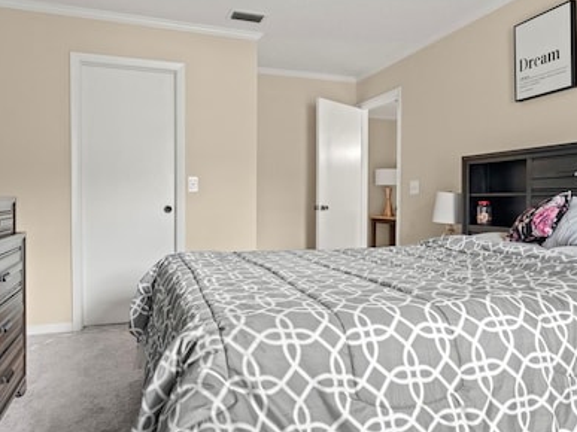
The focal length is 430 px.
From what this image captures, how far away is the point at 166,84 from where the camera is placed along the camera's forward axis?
142 inches

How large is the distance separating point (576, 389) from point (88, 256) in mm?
3322

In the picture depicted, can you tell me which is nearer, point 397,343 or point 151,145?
point 397,343

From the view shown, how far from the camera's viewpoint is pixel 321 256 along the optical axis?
7.07 ft

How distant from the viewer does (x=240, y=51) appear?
3.77m

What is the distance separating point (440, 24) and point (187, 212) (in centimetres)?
268

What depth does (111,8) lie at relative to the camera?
325cm

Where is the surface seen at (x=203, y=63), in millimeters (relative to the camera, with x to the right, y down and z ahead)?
(-742, -1337, 3661)

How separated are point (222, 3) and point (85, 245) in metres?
2.19

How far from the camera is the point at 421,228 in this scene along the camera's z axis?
4.06m

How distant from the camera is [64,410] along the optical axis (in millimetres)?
2086

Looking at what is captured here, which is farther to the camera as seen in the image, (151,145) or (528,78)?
(151,145)

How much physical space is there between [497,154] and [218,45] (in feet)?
8.00

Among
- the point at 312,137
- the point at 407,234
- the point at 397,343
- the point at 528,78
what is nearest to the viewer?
the point at 397,343

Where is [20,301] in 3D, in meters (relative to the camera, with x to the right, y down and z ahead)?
(-1.37, 0.43, 2.20)

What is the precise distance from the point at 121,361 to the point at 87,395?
48 centimetres

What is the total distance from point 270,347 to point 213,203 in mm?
2864

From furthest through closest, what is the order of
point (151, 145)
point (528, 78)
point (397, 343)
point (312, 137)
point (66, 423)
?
point (312, 137) → point (151, 145) → point (528, 78) → point (66, 423) → point (397, 343)

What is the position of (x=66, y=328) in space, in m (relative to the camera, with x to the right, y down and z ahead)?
(-1.74, 0.88, 3.40)

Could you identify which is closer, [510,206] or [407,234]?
[510,206]

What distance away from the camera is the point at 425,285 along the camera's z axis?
4.70 feet

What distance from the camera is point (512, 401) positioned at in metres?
1.15

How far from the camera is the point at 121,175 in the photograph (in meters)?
3.53
